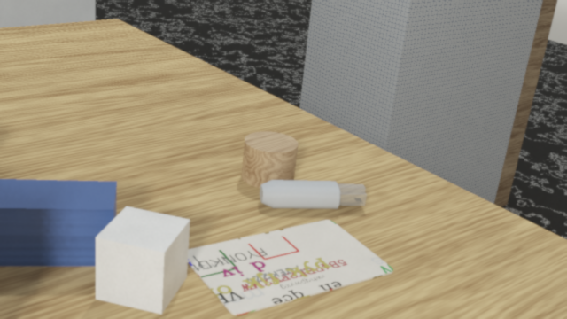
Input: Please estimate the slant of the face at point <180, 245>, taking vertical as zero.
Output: 0°
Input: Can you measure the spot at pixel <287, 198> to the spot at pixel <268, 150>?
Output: 3.3cm
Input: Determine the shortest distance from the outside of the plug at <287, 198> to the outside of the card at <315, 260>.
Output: 1.0cm
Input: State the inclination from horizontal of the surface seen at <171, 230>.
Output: 0°
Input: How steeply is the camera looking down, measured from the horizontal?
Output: 23°
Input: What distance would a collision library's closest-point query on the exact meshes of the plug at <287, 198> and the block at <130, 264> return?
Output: 7.8cm
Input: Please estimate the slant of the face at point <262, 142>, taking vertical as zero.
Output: 90°
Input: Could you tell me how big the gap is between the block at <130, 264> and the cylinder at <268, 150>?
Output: 10.1cm
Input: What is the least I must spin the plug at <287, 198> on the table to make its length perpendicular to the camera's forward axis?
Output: 10°
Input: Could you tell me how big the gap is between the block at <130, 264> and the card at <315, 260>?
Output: 0.5cm
